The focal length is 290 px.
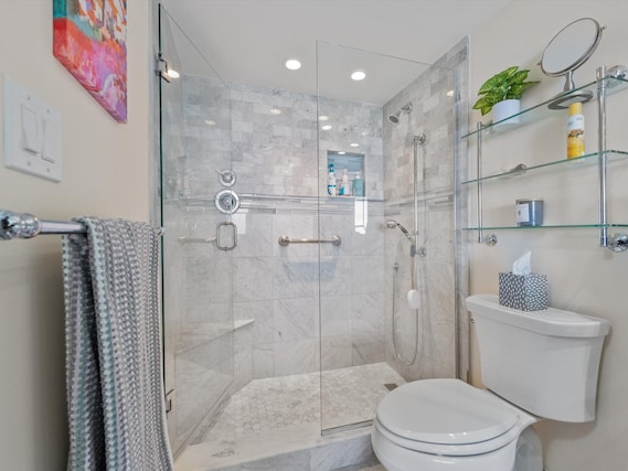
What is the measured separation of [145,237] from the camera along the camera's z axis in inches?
26.9

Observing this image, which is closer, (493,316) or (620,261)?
(620,261)

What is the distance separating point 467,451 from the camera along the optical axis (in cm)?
95

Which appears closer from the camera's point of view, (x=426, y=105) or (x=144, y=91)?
(x=144, y=91)

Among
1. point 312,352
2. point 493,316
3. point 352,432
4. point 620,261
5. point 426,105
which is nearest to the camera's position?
point 620,261

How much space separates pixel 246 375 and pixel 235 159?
1.56m

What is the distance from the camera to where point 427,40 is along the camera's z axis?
168 cm

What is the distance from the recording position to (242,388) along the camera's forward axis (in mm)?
2010

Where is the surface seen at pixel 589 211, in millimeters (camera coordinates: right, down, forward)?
(1026, -90, 1101)

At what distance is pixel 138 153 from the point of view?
3.41ft

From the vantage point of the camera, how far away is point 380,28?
1588 mm

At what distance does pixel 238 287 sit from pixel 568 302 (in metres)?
1.84

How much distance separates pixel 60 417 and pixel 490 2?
2.15 m

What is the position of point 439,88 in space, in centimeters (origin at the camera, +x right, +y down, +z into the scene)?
(77, -89, 179)

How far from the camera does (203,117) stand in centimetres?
170

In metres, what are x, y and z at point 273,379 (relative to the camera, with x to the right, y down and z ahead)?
(-0.30, 1.06, 2.14)

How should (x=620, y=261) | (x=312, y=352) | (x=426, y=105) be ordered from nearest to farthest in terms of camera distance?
(x=620, y=261) → (x=426, y=105) → (x=312, y=352)

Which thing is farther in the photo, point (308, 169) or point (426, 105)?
point (308, 169)

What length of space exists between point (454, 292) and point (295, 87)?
1802 mm

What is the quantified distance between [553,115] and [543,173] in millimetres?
237

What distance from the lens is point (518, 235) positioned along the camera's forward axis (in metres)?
1.37

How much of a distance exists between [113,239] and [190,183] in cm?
114

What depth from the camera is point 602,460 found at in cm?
108
